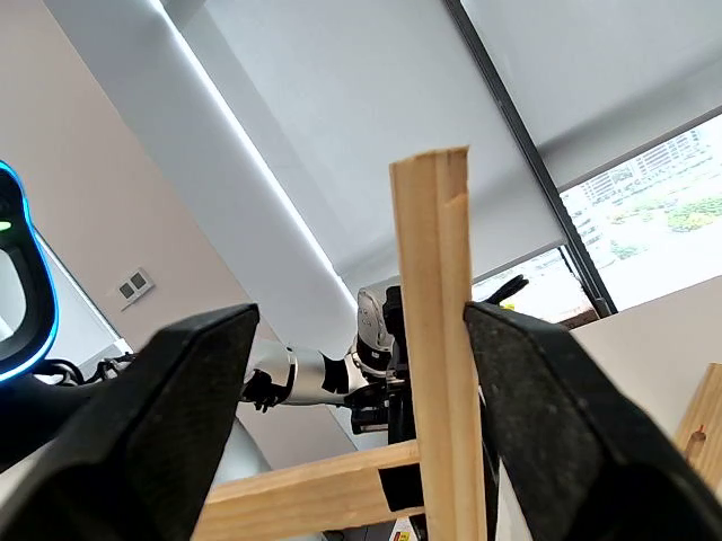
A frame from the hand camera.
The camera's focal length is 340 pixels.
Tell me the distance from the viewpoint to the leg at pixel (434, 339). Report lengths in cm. Depth: 10.5 cm.
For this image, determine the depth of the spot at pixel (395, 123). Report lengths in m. Estimated at 1.382 m.
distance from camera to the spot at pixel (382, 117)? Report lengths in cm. Approximately 138.6 cm.
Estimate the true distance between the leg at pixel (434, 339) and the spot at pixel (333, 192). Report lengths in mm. ~1521 mm
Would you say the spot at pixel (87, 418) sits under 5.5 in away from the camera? yes
